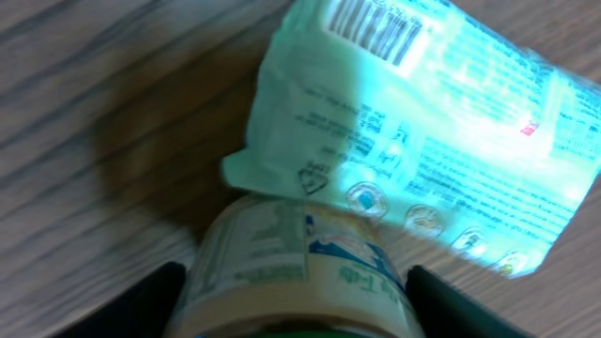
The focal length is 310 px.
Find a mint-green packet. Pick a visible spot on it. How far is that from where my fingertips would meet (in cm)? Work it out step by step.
Where the fingertips would meet: pixel (297, 279), depth ≈ 9.5 cm
Mint-green packet: pixel (423, 128), depth ≈ 9.3 cm
Forward = object depth - fingertip depth = 9.3 - 9.5 = -0.2 cm
Right of the fingertips ≈ 3.8 cm
Down from the fingertips ≈ -4.7 cm
Distance = √(forward² + right² + down²) = √((-0.2)² + 3.8² + (-4.7)²) = 6.0 cm
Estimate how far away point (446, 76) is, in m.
0.091
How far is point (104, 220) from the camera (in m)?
0.104
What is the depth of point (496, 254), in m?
0.102
